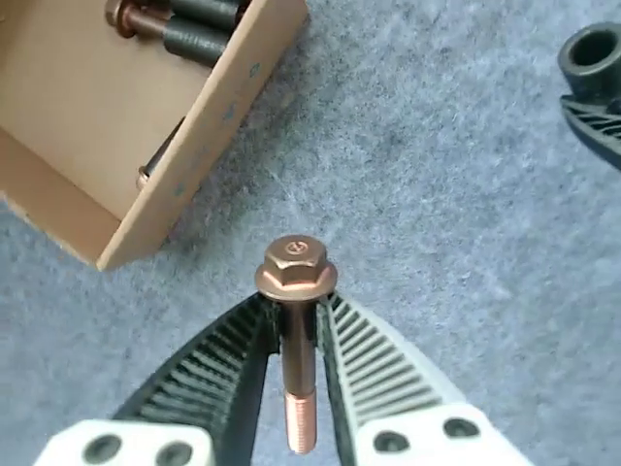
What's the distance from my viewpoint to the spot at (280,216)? 0.234 meters
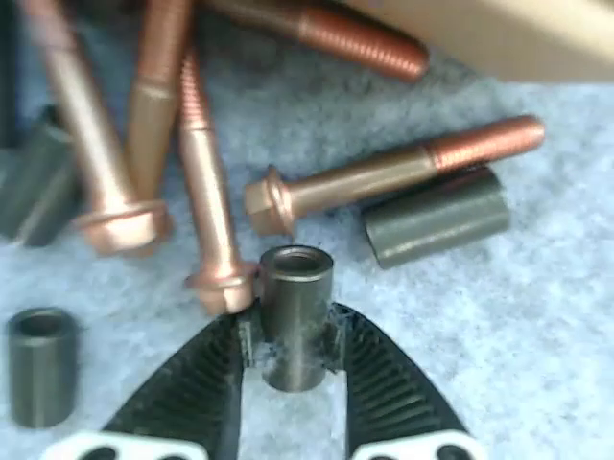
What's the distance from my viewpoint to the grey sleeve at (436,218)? 0.115 meters
